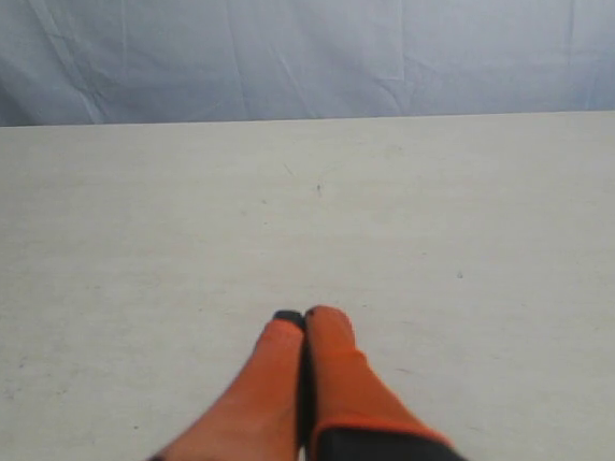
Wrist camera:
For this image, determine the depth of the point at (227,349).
378 millimetres
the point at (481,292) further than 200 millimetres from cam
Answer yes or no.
Yes
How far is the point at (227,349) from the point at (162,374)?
45 millimetres
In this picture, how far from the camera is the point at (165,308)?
417 millimetres
